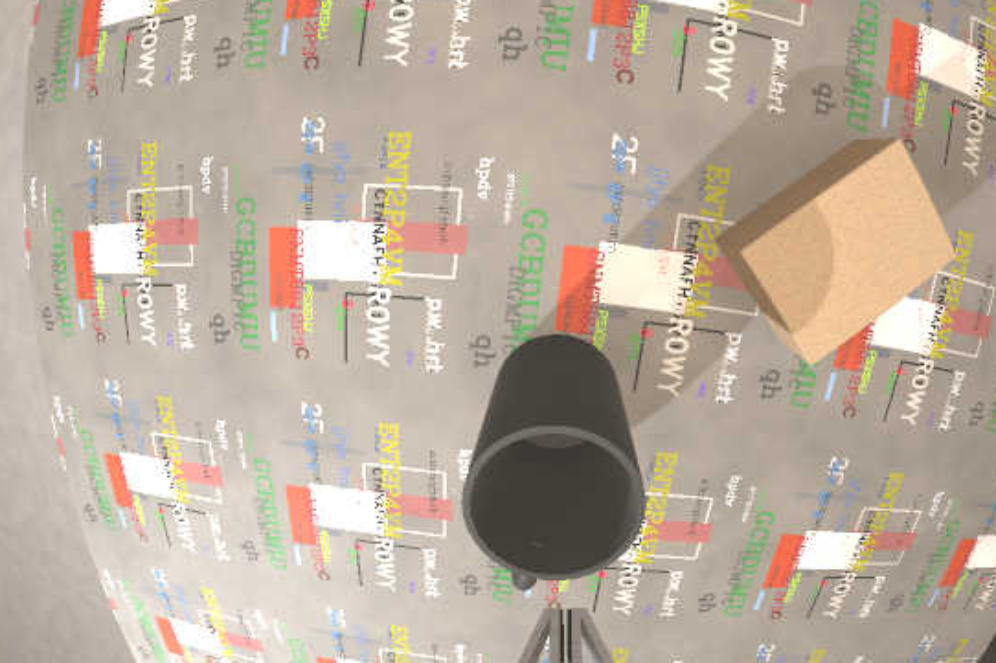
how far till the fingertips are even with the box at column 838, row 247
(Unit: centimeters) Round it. Approximately 13 cm.
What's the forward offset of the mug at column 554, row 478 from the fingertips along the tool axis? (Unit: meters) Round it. Approximately 0.15 m.
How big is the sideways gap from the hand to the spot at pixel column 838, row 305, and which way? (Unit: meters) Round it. Right: 0.13 m.
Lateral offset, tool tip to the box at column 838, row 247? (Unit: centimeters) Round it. Right: 12 cm.
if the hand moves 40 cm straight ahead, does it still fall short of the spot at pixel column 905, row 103 No.
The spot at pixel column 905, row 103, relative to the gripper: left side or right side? Right.
